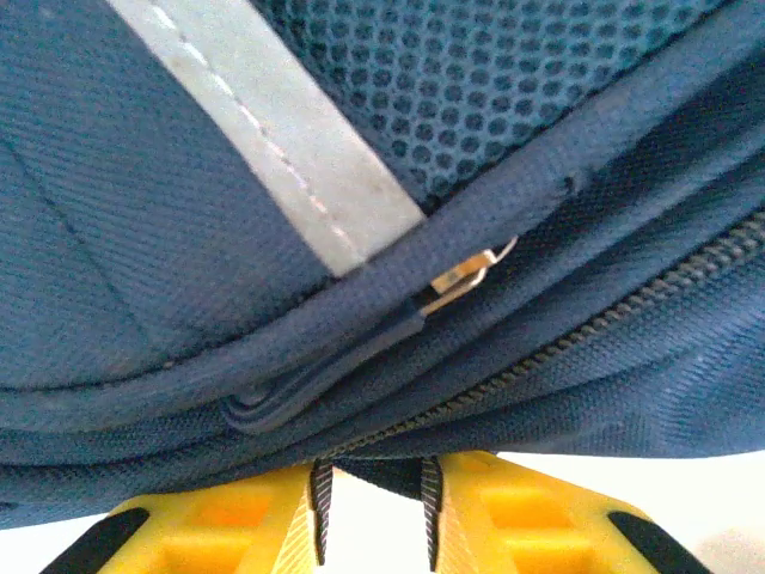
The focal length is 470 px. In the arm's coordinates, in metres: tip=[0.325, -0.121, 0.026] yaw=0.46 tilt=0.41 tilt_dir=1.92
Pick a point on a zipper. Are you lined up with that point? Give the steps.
Zipper: pixel (742, 242)
Where the gripper would land: (378, 462)
Offset right in the picture ~ 0.038 m
Offset up in the picture ~ 0.043 m
Picture right, in the arm's axes = (cos(yaw), sin(yaw)) = (cos(0.46), sin(0.46)) = (0.896, 0.444)
Picture up, in the arm's axes = (-sin(yaw), cos(yaw)) = (-0.444, 0.896)
Move = offset right * picture right + offset up * picture up = 0.038 * (0.896, 0.444) + 0.043 * (-0.444, 0.896) = (0.015, 0.055) m
Goal = tip + move = (0.325, -0.121) + (0.015, 0.055) = (0.340, -0.066) m
Length of the move = sqrt(0.015**2 + 0.055**2) = 0.057 m
Lined up (within 0.02 m)? 0.057 >= 0.02, so no
